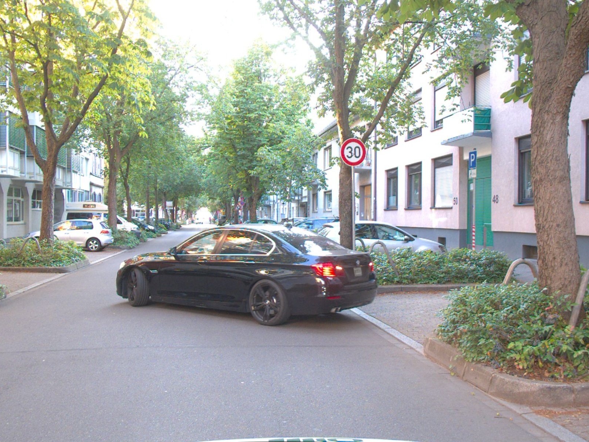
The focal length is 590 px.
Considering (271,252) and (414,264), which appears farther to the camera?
(414,264)

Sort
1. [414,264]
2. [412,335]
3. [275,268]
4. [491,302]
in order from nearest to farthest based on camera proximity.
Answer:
[491,302] → [412,335] → [275,268] → [414,264]

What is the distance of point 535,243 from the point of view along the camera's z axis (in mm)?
16935

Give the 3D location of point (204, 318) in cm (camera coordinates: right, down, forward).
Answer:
(-138, 143, 912)

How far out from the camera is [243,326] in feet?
28.0

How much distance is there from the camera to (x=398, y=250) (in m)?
14.8

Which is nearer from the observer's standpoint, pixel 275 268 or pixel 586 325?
pixel 586 325

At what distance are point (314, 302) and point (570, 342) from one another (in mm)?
3822

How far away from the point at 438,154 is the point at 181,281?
53.7 ft

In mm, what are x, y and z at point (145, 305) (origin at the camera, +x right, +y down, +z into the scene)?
(-2637, 1420, 10511)

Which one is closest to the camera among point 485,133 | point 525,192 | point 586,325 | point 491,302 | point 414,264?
point 586,325

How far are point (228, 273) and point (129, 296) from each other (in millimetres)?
2491

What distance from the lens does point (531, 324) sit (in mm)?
5597

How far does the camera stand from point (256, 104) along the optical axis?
3574 centimetres

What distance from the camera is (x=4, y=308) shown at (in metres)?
10.5

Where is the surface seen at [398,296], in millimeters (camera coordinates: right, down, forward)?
(2068, 1438, 11907)

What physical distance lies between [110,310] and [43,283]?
5483 mm

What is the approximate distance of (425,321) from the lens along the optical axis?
9.04m

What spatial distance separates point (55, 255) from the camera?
1777 cm

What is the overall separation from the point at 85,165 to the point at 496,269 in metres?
47.2

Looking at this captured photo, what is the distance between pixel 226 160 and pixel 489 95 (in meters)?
30.3

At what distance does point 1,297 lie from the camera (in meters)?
11.0

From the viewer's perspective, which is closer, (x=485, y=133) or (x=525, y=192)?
(x=525, y=192)
